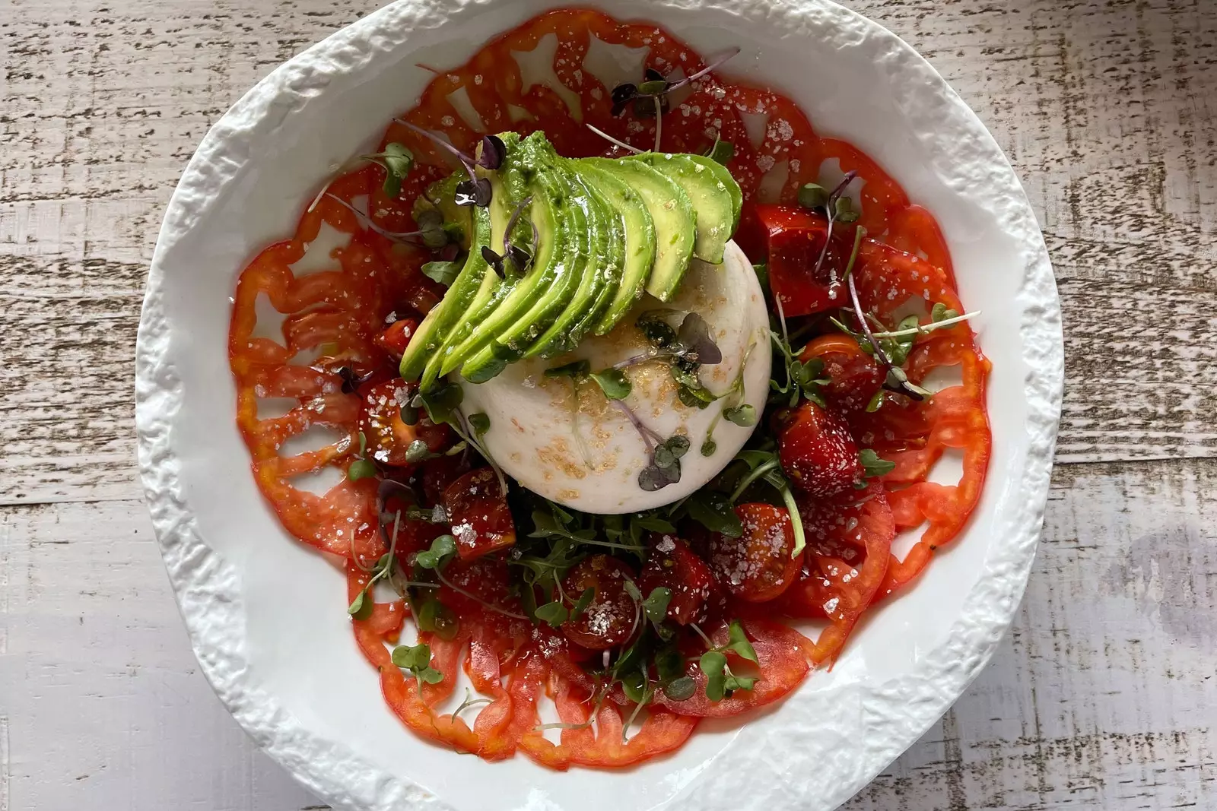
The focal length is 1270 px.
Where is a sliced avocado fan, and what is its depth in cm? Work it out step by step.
Position in the image: (571, 257)
Edge pixels: (403, 356), (724, 166)
Size in pixels = √((724 - 403)² + (356 - 166)²) = 373 px
True size ≈ 9.8 cm
Distance = focal length × true size / size in pixels = 1270 × 9.8 / 373 = 33.4 cm
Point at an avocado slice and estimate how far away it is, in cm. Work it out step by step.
Position in the image: (490, 281)
Edge pixels: (427, 385), (517, 135)
Size in pixels = √((517 - 427)² + (385 - 135)²) = 266 px
True size ≈ 7.2 cm
Distance = focal length × true size / size in pixels = 1270 × 7.2 / 266 = 34.4 cm
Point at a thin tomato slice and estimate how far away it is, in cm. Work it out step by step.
Position in the image: (841, 563)
Edge pixels: (812, 660), (873, 480)
Size in pixels = √((873 - 812)² + (660 - 480)²) = 190 px
True size ≈ 5.6 cm
Distance = focal length × true size / size in pixels = 1270 × 5.6 / 190 = 37.4 cm
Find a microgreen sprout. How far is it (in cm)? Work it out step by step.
Position in the image: (423, 233)
Edge pixels: (324, 196), (448, 237)
Size in pixels = √((448 - 324)² + (237 - 196)²) = 131 px
True size ≈ 3.9 cm
Distance = focal length × true size / size in pixels = 1270 × 3.9 / 131 = 37.8 cm
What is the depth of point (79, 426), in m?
0.418
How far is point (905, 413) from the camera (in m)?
0.385
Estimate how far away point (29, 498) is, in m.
0.419
